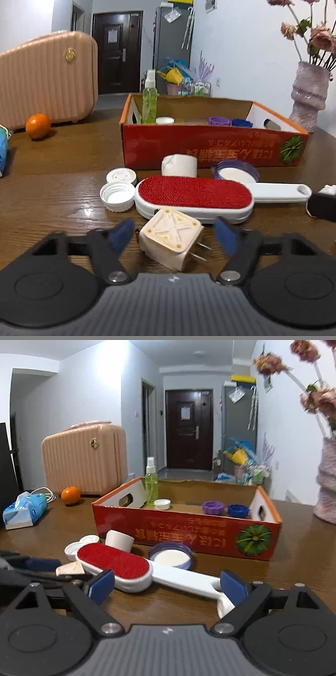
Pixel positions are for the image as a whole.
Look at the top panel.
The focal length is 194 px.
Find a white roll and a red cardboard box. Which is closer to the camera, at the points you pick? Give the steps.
White roll: at (179, 165), depth ≈ 22.6 cm
Red cardboard box: at (211, 149), depth ≈ 27.6 cm
Comparison: 22.6 < 27.6
Closer: white roll
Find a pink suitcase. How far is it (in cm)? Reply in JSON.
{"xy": [43, 79], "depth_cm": 34.3}
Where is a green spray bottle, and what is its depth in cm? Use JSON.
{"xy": [149, 103], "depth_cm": 40.6}
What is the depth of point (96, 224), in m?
0.190
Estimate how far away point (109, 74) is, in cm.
398.4
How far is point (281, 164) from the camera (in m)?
0.317
